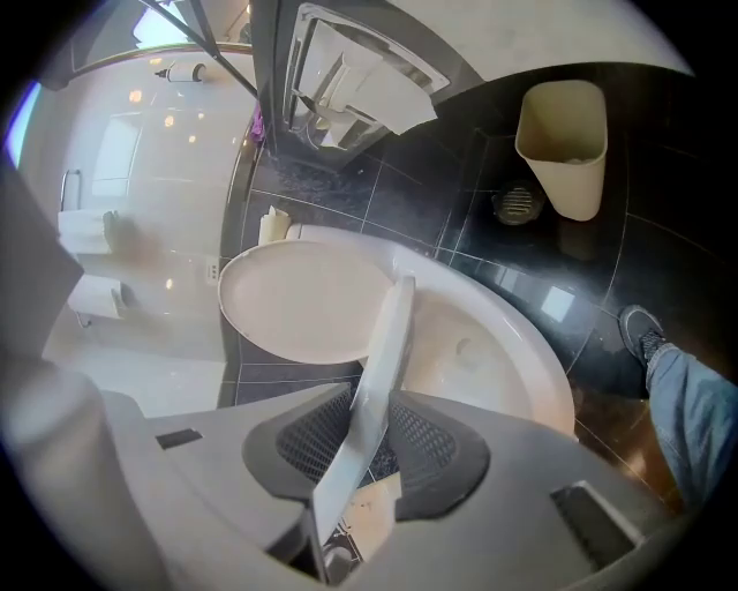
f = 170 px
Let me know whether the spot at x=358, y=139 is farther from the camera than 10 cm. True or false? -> True
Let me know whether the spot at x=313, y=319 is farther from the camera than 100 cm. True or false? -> False
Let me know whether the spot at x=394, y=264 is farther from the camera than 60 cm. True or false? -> False
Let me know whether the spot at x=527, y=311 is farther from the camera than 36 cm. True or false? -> True
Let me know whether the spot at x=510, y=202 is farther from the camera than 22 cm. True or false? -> True
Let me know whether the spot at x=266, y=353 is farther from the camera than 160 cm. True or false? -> False
